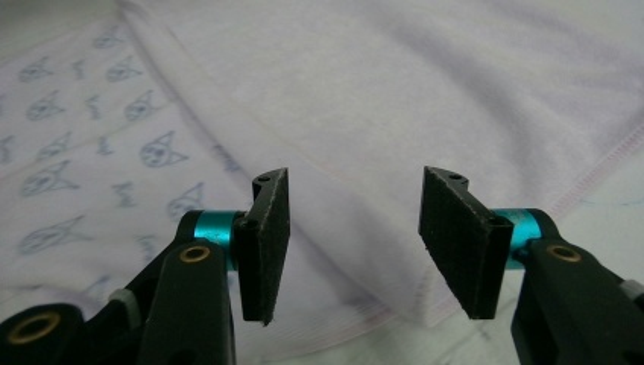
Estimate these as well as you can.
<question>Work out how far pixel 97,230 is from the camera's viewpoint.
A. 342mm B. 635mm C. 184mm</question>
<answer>C</answer>
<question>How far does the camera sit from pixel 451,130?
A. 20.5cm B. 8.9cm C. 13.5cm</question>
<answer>A</answer>
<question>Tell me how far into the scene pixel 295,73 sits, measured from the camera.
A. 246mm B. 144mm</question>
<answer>A</answer>
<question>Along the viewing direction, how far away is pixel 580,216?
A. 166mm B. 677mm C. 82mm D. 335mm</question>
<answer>A</answer>
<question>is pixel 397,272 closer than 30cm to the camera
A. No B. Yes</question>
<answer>B</answer>
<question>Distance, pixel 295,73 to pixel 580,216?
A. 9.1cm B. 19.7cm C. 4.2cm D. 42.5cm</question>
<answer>B</answer>
